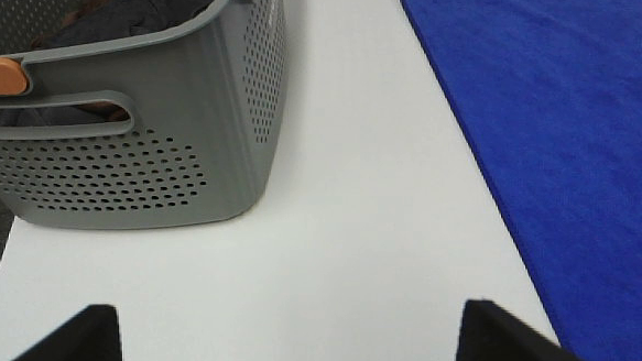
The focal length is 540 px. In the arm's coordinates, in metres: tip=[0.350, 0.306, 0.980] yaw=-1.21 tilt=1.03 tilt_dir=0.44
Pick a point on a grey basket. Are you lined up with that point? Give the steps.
Grey basket: at (199, 85)
Where the gripper would land if lowered straight down: below the picture
Offset right in the picture ~ -0.068 m
Offset up in the picture ~ 0.222 m
Picture right, in the arm's axes = (cos(yaw), sin(yaw)) = (cos(-1.21), sin(-1.21)) = (0.353, -0.936)
Picture up, in the arm's axes = (-sin(yaw), cos(yaw)) = (0.936, 0.353)
Move = offset right * picture right + offset up * picture up = -0.068 * (0.353, -0.936) + 0.222 * (0.936, 0.353) = (0.184, 0.142) m
Target = tip + move = (0.350, 0.306) + (0.184, 0.142) = (0.534, 0.448) m
Distance to move = sqrt(0.184**2 + 0.142**2) = 0.232 m
Lined up (within 0.02 m)? 0.232 >= 0.02, so no
